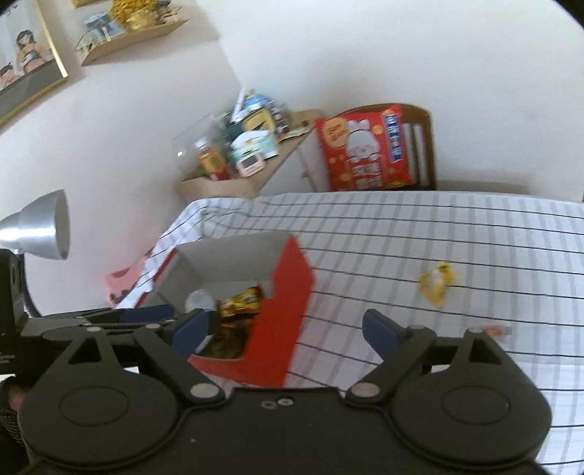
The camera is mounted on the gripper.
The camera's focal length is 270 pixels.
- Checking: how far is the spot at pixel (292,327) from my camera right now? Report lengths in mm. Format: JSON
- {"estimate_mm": 373}
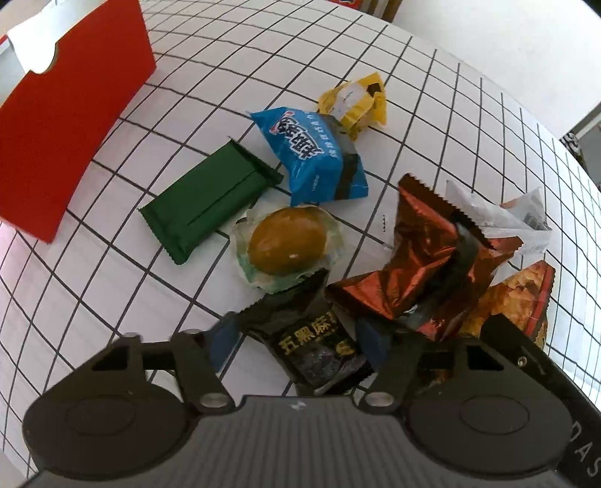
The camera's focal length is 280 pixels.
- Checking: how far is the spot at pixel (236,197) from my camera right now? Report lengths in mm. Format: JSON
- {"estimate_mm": 173}
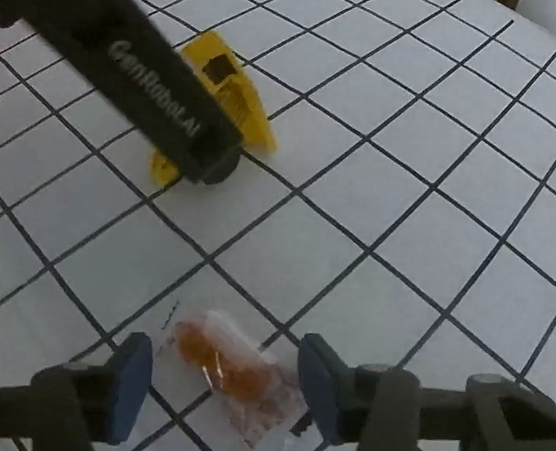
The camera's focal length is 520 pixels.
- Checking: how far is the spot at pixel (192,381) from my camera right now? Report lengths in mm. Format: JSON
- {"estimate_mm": 161}
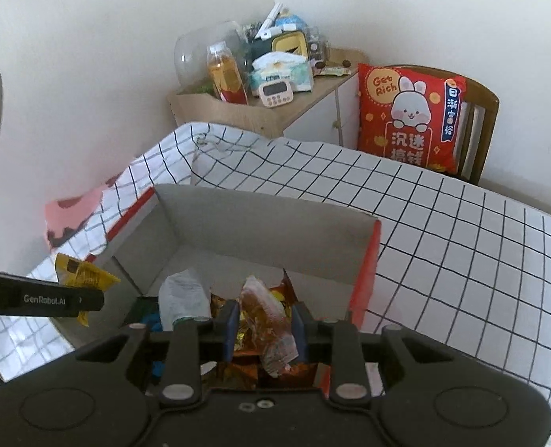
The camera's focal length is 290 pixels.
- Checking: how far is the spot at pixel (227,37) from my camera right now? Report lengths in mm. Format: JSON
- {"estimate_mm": 642}
